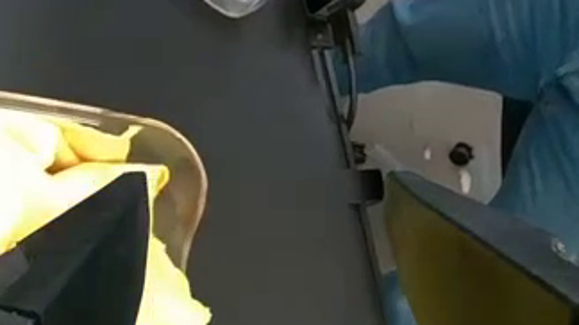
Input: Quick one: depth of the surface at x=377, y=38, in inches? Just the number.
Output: 44.7
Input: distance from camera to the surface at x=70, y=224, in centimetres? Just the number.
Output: 8.0
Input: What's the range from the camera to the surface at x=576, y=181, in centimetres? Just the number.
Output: 80.9
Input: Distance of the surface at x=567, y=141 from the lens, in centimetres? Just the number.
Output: 82.2
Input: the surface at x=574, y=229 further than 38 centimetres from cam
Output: yes
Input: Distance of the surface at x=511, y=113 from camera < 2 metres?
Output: yes
